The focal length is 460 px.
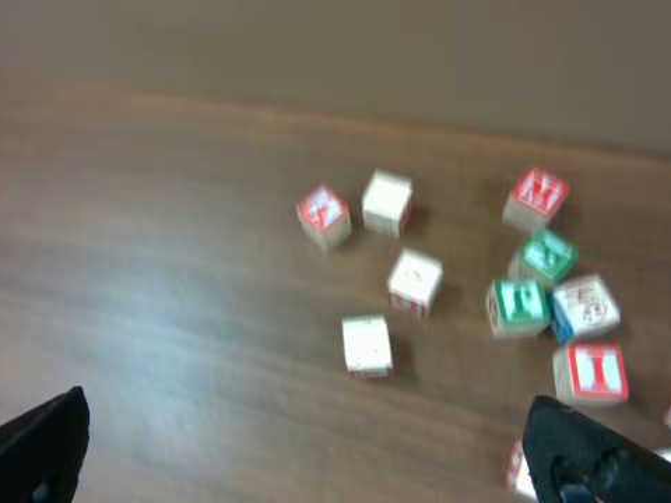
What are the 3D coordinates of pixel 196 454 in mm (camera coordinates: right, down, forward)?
(-98, 143, 313)

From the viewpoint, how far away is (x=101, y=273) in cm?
38.8

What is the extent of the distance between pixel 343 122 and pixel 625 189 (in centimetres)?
23.8

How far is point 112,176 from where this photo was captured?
43.6 centimetres

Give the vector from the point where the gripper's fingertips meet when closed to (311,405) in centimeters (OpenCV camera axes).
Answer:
(-1.1, 7.4, 22.4)

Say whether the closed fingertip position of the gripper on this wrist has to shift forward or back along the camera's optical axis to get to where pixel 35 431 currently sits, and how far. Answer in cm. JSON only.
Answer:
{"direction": "back", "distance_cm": 2.1}

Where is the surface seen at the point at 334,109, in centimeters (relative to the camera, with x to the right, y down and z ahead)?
(-0.1, -13.5, 43.1)

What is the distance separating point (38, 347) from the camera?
36.4cm

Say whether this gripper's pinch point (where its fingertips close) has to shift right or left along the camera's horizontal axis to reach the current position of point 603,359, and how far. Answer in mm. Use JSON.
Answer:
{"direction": "right", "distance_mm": 167}

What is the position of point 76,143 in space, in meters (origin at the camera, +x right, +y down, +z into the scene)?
(-0.276, -0.115, 0.463)

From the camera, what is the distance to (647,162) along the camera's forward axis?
371 mm

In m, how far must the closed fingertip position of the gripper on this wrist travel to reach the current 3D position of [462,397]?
0.242

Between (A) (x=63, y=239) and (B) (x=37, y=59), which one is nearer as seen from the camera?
(A) (x=63, y=239)

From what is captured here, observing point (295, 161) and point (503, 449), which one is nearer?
point (503, 449)

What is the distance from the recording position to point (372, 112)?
1.375ft

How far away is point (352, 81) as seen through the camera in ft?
1.283

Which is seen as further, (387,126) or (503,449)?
(387,126)

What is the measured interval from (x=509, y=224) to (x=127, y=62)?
39.9 cm

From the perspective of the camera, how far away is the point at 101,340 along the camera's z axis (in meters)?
0.360

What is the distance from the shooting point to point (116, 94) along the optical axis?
1.600ft

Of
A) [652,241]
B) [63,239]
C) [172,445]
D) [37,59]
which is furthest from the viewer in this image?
[37,59]

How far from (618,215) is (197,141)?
36.9cm

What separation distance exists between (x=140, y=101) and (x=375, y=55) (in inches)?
10.64

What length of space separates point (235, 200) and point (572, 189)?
27.9cm

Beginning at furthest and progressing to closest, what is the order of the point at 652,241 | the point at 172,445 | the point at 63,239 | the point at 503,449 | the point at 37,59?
the point at 37,59 → the point at 63,239 → the point at 652,241 → the point at 172,445 → the point at 503,449

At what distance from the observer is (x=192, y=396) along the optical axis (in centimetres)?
33.1
